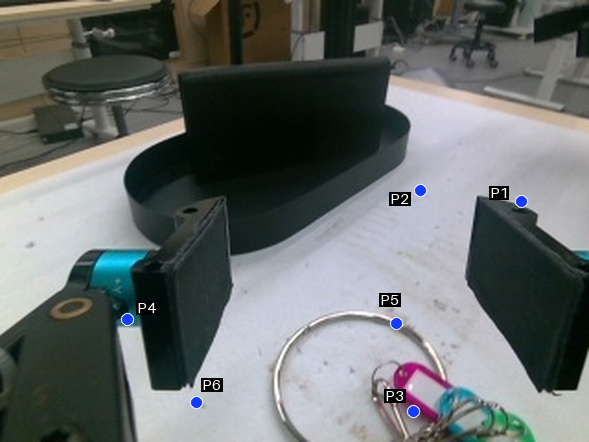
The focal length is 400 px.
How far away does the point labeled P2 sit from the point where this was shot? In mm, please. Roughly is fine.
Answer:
Somewhere near 352 millimeters.
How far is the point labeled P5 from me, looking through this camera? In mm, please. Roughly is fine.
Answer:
Looks like 229 millimeters.
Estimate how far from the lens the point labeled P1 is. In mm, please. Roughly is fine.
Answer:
337 millimeters from the camera.
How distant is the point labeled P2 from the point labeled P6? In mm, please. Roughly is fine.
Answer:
They're about 252 millimeters apart.
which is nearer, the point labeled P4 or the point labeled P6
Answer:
Pretty sure it's the point labeled P4.
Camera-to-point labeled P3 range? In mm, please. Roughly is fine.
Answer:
The camera is 185 millimeters from the point labeled P3.
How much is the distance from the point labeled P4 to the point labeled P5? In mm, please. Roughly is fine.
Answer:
The distance is about 177 millimeters.
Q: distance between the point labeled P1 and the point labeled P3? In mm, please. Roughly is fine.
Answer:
It's about 234 millimeters.
